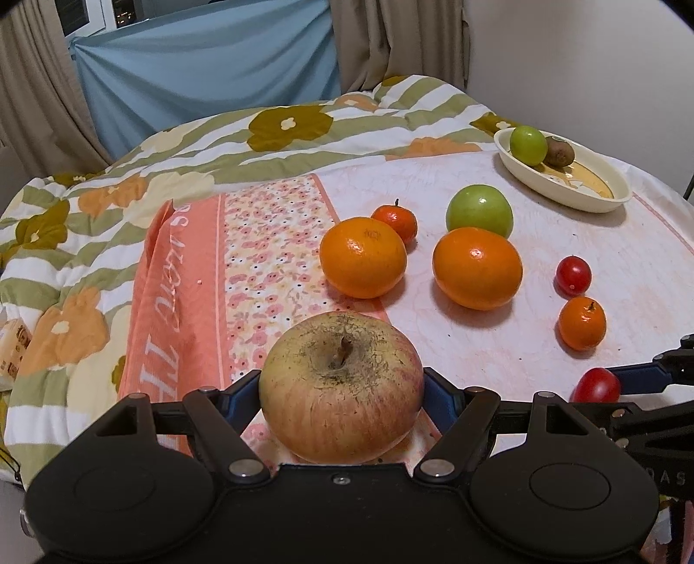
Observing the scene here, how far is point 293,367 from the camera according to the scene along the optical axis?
0.399ft

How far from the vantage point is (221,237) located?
29.0cm

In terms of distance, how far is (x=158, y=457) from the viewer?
2.26 inches

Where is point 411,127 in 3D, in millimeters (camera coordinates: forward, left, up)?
(821, -200, 502)

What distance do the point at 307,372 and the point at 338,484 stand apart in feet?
0.21

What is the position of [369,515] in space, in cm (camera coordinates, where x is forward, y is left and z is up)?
(4.9, -0.5, -3.8)

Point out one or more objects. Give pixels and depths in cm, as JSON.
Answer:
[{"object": "large russeted red-and-yellow apple", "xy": [342, 391], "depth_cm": 11.2}]

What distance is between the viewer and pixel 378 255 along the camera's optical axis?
201 mm

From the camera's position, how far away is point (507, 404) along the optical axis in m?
0.09

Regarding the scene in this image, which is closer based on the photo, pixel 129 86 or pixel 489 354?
pixel 489 354

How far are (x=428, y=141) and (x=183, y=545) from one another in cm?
93.0

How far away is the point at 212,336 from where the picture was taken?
8.41 inches

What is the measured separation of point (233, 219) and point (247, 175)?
0.48m

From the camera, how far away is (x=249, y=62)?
3.585ft

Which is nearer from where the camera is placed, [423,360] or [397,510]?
[397,510]

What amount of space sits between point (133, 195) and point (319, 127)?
55.7 centimetres

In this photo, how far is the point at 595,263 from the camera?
0.767 feet

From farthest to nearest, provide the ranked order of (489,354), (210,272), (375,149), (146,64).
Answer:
(146,64) → (375,149) → (210,272) → (489,354)
